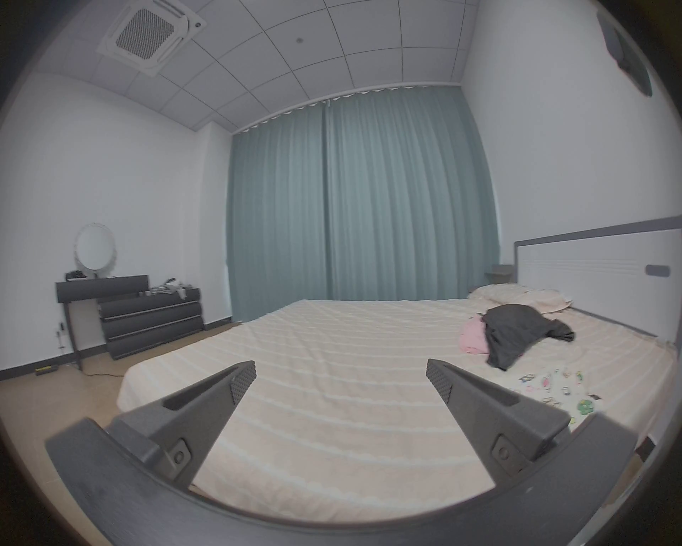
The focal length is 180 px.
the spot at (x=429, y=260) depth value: 1.64m
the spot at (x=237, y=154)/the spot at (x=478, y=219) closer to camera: the spot at (x=478, y=219)
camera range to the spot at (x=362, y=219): 1.79m
